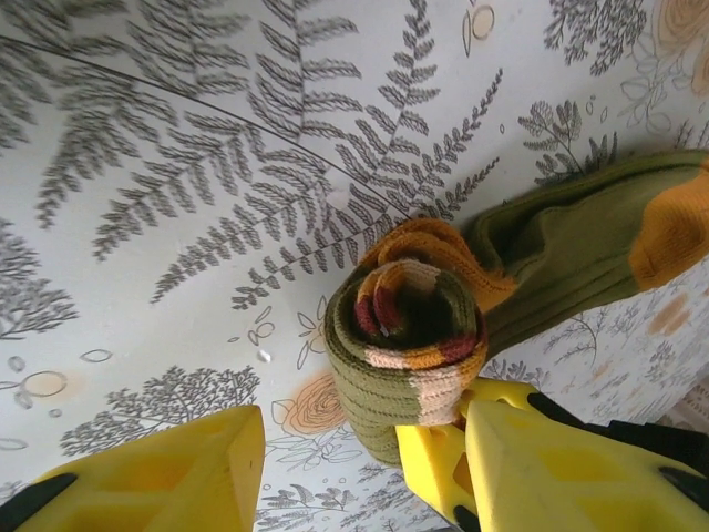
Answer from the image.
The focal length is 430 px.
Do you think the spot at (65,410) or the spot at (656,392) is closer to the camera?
spot at (65,410)
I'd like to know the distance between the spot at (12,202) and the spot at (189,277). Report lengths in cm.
4.0
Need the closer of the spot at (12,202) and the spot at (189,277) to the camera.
spot at (12,202)
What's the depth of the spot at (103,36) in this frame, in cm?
7.5
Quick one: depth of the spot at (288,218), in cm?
11.5
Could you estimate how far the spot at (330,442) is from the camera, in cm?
19.5
